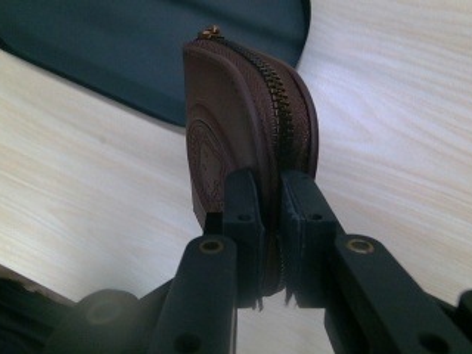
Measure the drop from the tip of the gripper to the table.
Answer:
14.9 centimetres
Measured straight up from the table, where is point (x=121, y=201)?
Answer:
0.0 centimetres
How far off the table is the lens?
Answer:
26.0 centimetres
